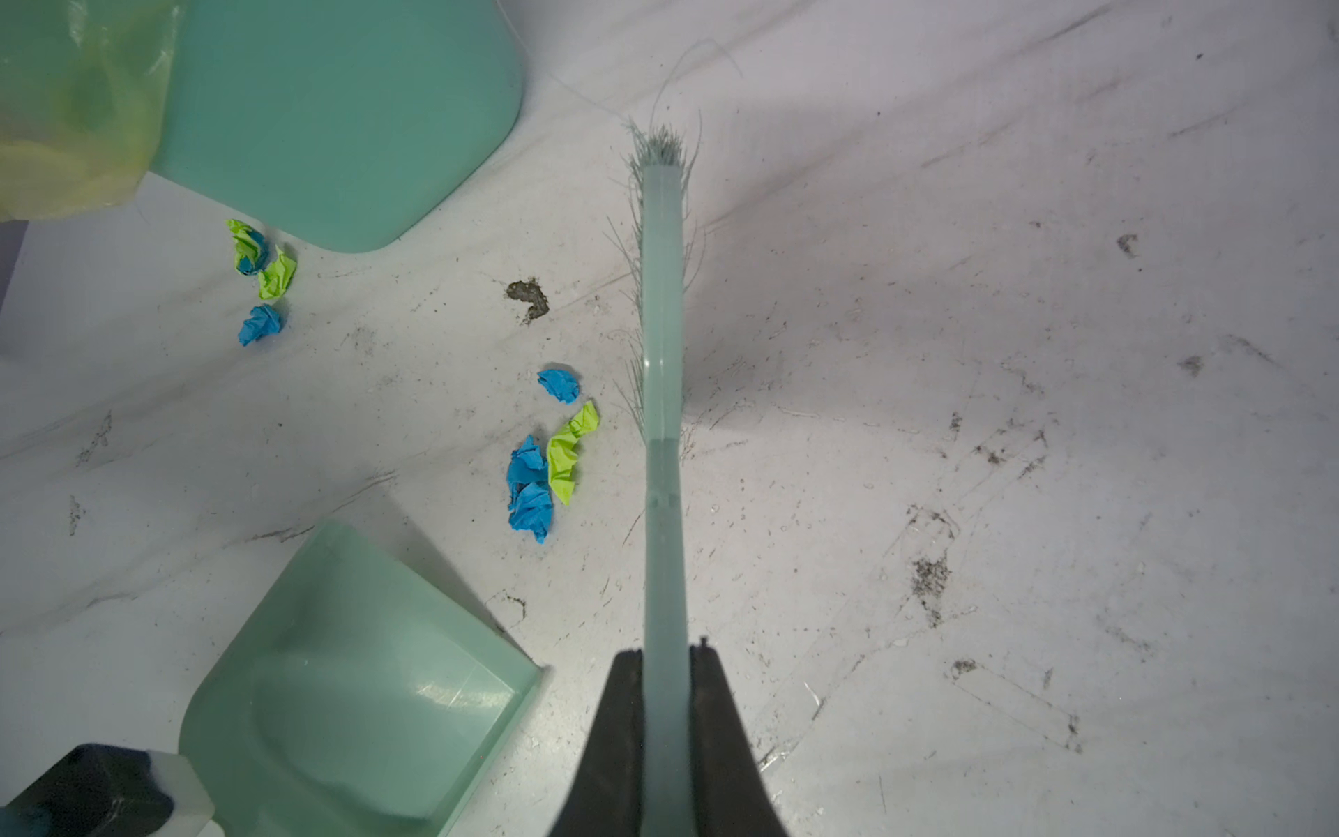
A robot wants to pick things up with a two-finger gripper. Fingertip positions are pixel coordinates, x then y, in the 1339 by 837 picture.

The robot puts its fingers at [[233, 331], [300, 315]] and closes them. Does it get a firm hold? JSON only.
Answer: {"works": true}

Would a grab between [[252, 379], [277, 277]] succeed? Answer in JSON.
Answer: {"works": false, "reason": "blocked"}

